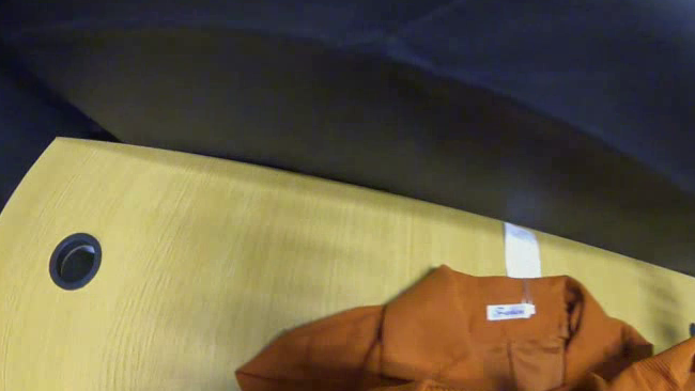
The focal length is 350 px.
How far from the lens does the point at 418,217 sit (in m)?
0.354

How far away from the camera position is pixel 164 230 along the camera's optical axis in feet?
0.939

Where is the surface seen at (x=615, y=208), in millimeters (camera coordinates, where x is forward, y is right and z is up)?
(301, 297, -2)

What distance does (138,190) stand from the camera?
0.308 meters

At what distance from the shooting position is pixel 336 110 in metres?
0.266

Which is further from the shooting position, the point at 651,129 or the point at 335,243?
the point at 335,243

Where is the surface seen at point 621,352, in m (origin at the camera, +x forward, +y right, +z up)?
(0.272, 0.328, -0.202)

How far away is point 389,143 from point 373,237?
4.08 inches

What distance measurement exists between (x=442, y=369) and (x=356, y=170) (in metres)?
0.223

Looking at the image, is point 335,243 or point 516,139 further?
point 335,243

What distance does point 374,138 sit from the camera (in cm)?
29.0

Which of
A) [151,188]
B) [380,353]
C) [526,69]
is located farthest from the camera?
[151,188]

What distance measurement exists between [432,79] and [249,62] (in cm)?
12.9

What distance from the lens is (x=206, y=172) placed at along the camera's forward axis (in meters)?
0.339

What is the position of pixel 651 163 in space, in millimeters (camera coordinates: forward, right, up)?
(222, 270, 51)

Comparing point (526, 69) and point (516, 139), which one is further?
point (516, 139)

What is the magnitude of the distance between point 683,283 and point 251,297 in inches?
30.42

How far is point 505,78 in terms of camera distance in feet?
0.658

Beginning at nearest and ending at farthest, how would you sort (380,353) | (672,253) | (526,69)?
1. (526,69)
2. (380,353)
3. (672,253)

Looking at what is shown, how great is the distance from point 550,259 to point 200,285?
38.8 centimetres

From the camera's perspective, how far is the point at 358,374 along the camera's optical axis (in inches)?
9.00

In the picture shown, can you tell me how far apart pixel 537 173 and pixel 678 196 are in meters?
0.184

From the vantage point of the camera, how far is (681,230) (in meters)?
0.302
